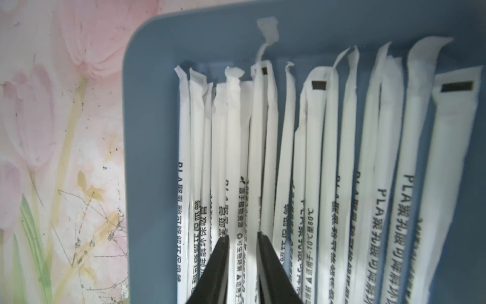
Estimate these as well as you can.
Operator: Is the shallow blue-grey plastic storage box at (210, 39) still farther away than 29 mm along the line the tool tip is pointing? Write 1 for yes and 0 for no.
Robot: 1
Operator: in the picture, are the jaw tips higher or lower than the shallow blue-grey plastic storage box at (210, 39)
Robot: In the picture, the jaw tips appear lower than the shallow blue-grey plastic storage box at (210, 39).
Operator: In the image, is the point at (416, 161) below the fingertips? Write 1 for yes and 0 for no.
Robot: 0.
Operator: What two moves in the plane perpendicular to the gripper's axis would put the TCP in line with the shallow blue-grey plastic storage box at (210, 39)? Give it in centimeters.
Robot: Go 1.9 cm to the left and 9.7 cm up.
